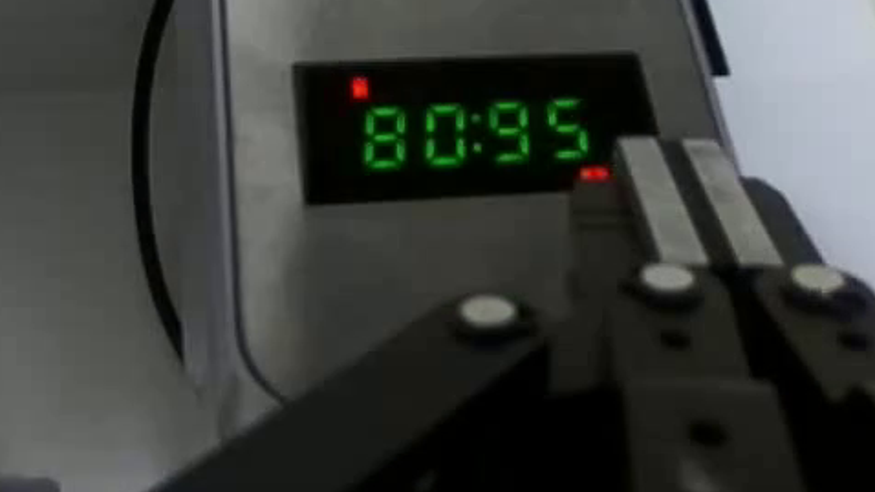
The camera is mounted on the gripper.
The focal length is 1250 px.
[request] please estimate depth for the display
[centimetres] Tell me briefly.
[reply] Depth: 18.8 centimeters.
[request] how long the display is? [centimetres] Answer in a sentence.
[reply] My estimate is 5.4 centimeters.
